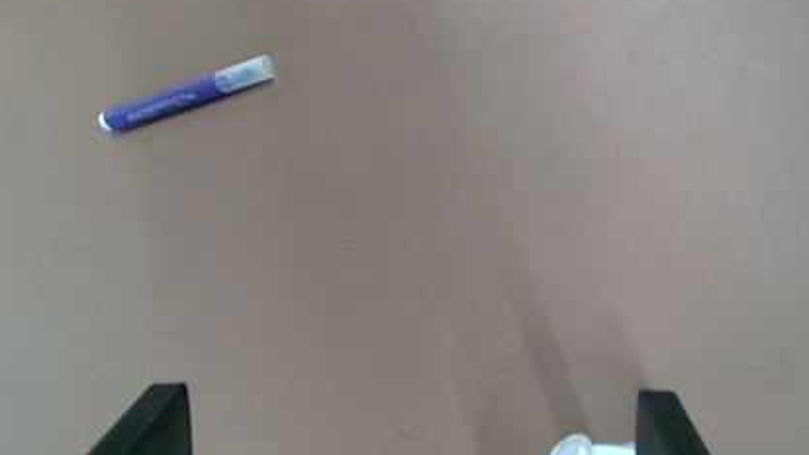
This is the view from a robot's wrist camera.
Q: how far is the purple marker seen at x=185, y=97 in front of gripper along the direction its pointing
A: 0.340 metres
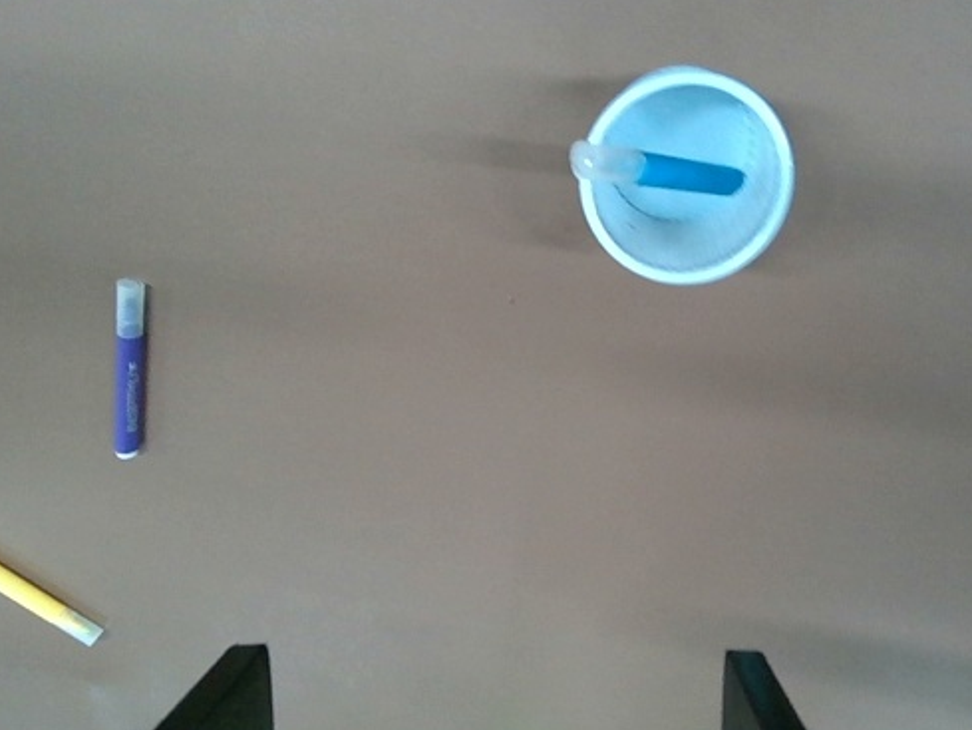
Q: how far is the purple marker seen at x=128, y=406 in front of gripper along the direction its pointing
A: 0.354 metres
